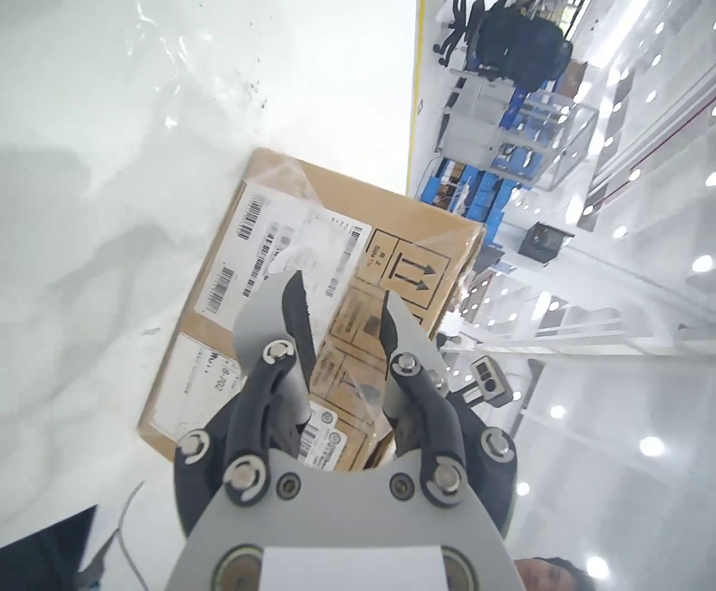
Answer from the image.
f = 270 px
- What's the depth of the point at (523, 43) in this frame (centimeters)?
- 194.8 cm
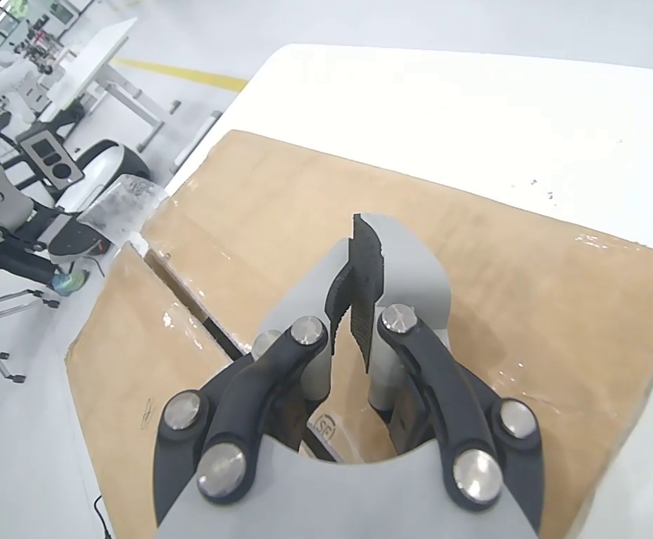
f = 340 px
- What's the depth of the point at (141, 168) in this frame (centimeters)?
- 182.6 cm
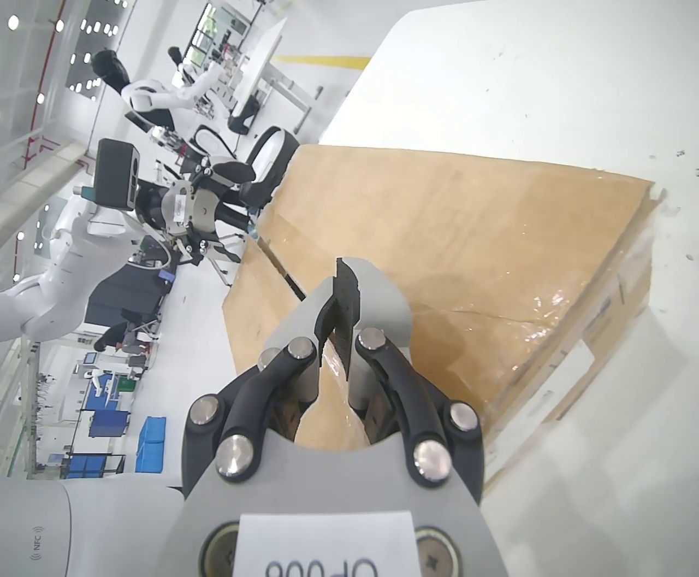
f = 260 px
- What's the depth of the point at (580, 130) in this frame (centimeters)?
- 21.8 cm
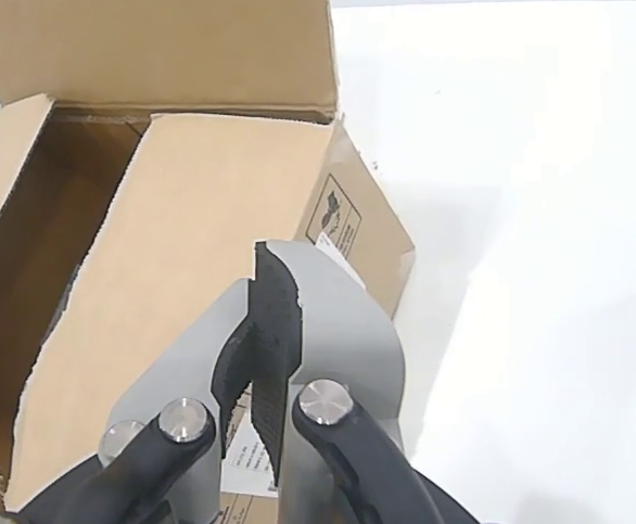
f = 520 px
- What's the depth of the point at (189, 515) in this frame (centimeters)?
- 8.3 cm
